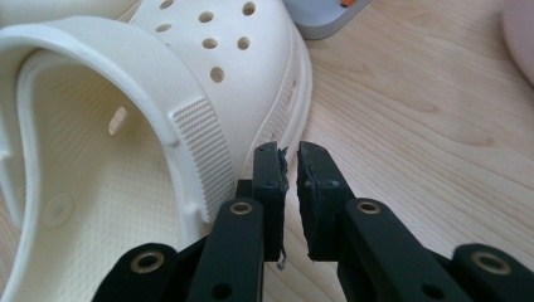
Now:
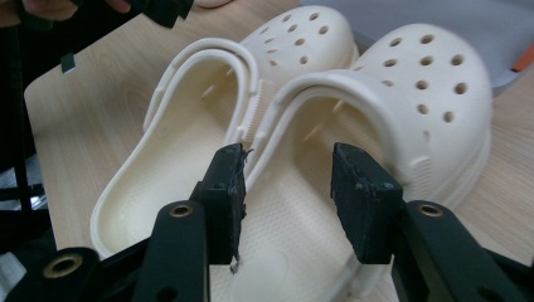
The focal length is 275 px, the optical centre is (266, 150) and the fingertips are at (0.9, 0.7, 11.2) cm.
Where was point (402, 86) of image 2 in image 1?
[183, 24]
